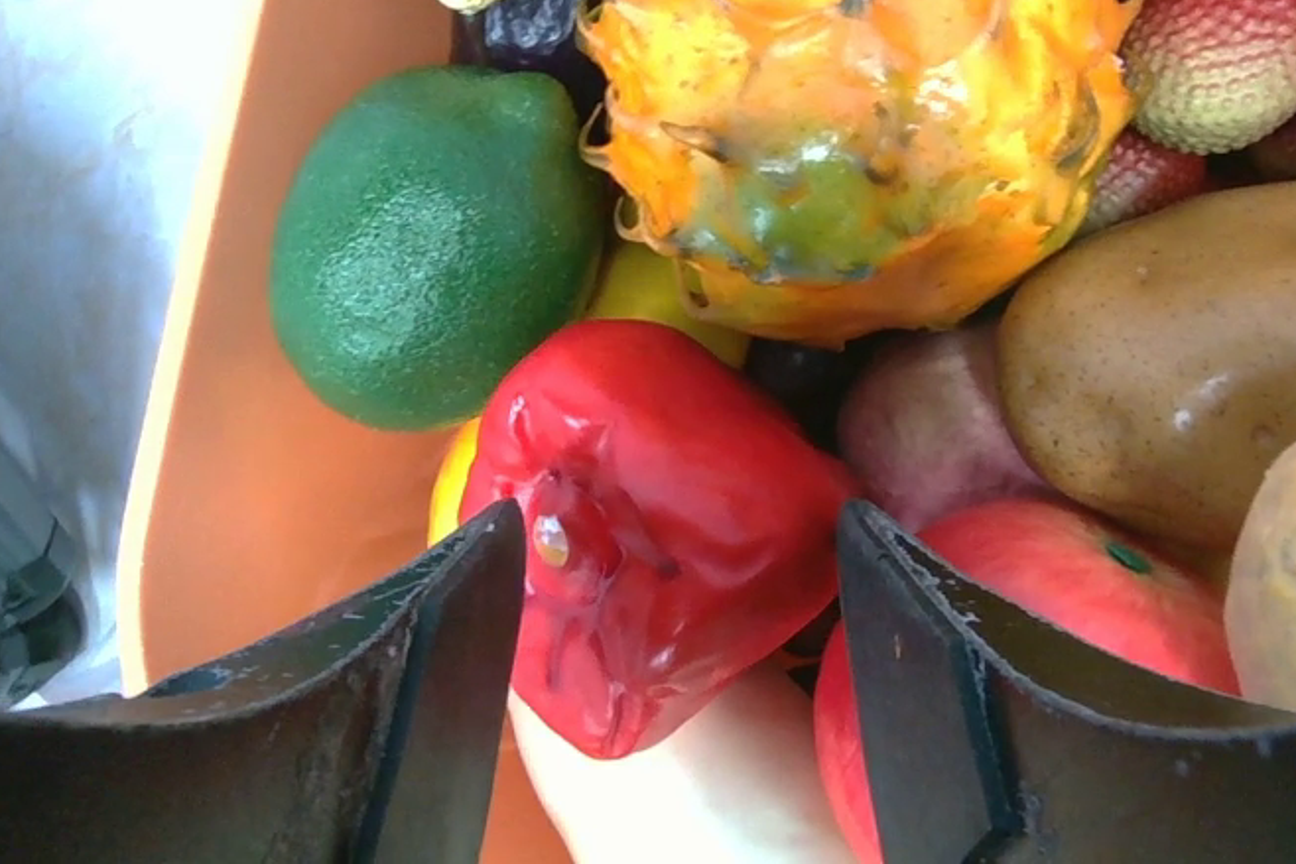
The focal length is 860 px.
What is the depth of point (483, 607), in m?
0.114
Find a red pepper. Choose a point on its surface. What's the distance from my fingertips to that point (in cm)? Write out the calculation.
Where the fingertips would meet: at (680, 515), depth: about 14.9 cm
Red pepper: at (670, 481), depth: about 13.5 cm
Forward = object depth - fingertip depth = 13.5 - 14.9 = -1.4 cm
Right of the fingertips: about -0.1 cm
Down from the fingertips: about -0.7 cm
Distance = sqrt(forward^2 + right^2 + down^2) = sqrt((-1.4)^2 + (-0.1)^2 + (-0.7)^2) = 1.6 cm
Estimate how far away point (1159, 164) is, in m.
0.167
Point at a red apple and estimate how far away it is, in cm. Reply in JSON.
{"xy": [1054, 559], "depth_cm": 14.2}
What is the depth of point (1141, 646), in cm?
12.7
